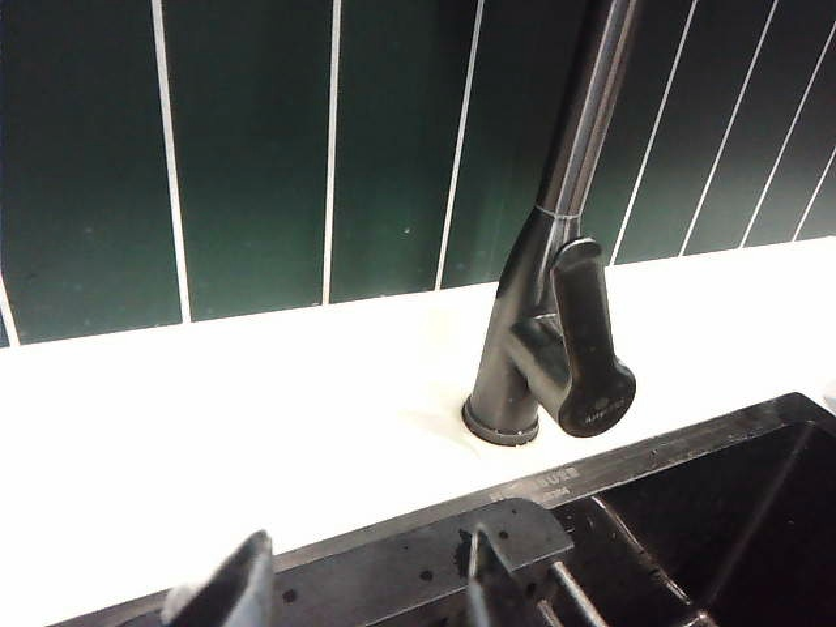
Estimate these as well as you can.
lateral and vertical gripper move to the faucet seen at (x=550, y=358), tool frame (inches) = right by 2.7, down by 3.3
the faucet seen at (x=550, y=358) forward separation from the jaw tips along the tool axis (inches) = 7.2
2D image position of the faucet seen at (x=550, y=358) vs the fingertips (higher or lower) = higher
